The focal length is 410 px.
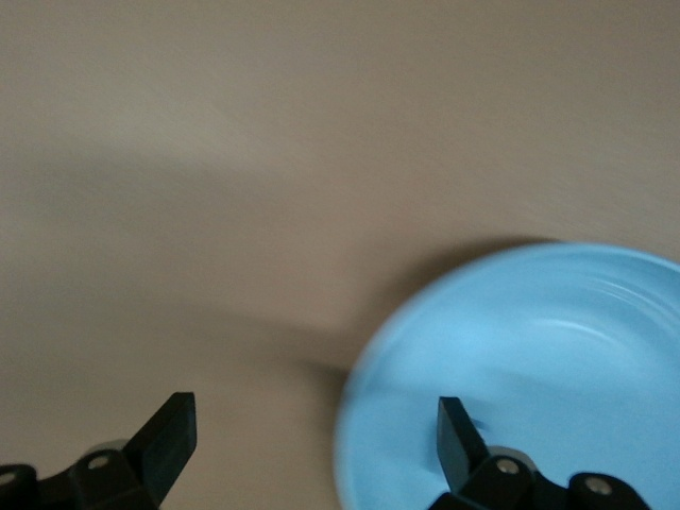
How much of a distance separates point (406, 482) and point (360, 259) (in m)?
0.118

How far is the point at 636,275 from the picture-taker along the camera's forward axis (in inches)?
7.20

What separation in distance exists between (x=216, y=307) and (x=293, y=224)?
0.211 ft

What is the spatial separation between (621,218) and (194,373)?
0.241 metres

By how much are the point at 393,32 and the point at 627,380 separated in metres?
0.206

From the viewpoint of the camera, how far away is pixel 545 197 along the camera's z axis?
0.204 meters

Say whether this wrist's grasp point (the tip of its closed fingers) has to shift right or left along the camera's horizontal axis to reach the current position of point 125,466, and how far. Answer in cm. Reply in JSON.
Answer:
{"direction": "left", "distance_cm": 4.4}

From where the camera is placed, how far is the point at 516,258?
0.186 metres

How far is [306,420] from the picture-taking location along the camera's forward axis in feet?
0.763

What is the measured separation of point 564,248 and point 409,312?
0.247ft

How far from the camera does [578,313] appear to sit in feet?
0.647

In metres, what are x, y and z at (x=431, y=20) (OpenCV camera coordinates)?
(0.043, -0.116, 0.199)

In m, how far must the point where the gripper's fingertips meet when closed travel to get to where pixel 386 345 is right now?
0.051

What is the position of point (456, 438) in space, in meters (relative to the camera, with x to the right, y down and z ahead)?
(0.034, 0.054, 0.125)

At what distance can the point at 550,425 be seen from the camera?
206 millimetres

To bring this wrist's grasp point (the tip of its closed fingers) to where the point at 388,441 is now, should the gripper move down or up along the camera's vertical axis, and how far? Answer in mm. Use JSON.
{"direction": "down", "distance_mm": 30}

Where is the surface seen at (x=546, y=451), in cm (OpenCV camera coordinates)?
(10.3, 9.7, 20.7)

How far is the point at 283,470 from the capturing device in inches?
9.40

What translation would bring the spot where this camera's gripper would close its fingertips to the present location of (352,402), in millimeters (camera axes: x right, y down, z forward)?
(15, 8, 39)

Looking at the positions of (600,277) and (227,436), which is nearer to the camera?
(600,277)

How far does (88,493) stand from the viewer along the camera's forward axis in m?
0.091

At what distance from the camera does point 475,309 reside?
200mm

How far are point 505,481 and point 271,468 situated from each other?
0.578 ft
